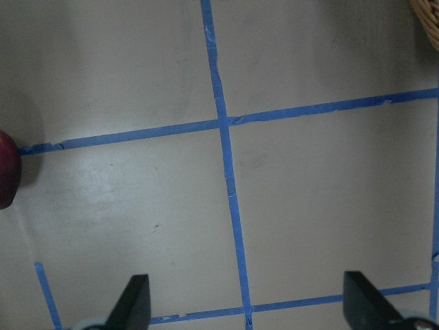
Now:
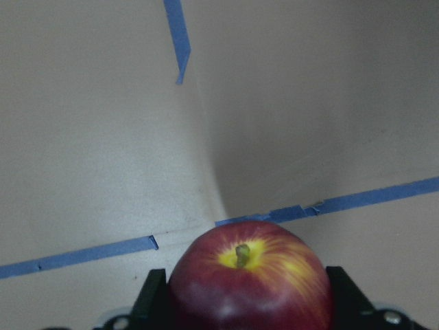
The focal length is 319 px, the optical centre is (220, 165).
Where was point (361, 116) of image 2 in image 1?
[82, 90]
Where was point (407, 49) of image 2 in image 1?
[105, 51]
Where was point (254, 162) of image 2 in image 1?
[20, 114]
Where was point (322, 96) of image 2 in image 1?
[57, 76]
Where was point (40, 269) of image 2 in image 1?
out of view
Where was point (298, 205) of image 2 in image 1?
[50, 143]
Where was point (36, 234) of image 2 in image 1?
out of view
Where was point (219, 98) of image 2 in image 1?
out of view
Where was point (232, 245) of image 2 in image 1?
out of view
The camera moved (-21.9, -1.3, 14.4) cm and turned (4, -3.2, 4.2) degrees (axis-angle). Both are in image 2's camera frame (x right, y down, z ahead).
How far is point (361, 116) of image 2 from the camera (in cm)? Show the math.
Same point in image 1: (82, 90)
Lens distortion: small
Without the rotation = (82, 90) rotated by (-4, 3.2, -4.2) degrees = (100, 124)
Disparity in x = 100 − 361 = -261 px
Pixels from centre = 100 − 220 = -120 px
Depth = (focal length × move right − pixels from centre × move ahead) ÷ disparity = (319 × (-21.9) − (-120) × 14.4) ÷ (-261) = (-6986.1 − (-1728)) ÷ (-261) = -5258.1 ÷ (-261) = 20.1 cm
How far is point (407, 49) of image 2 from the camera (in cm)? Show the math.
Same point in image 1: (105, 51)
Lens distortion: small
Without the rotation = (105, 51) rotated by (-4, 3.2, -4.2) degrees = (120, 85)
Disparity in x = 120 − 407 = -287 px
Pixels from centre = 120 − 220 = -100 px
Depth = (focal length × move right − pixels from centre × move ahead) ÷ disparity = (319 × (-21.9) − (-100) × 14.4) ÷ (-287) = (-6986.1 − (-1440)) ÷ (-287) = -5546.1 ÷ (-287) = 19.3 cm
